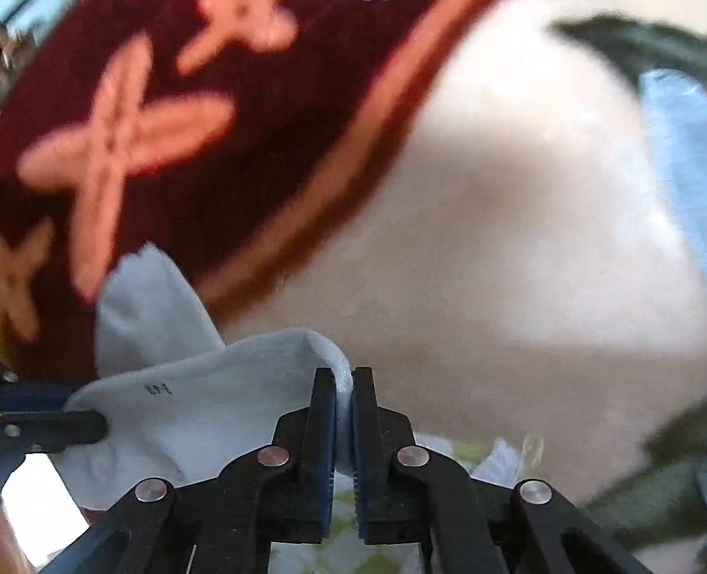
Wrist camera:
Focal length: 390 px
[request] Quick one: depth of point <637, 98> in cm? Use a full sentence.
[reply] Relative to the camera, point <637, 98> sits at a depth of 14.2cm.
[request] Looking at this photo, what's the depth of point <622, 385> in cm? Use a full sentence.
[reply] From the viewpoint of this photo, point <622, 385> is 13.1cm away.
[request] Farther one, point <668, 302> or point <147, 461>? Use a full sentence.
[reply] Between point <668, 302> and point <147, 461>, the greater distance from the camera belongs to point <147, 461>.
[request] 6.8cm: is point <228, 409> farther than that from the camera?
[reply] Yes
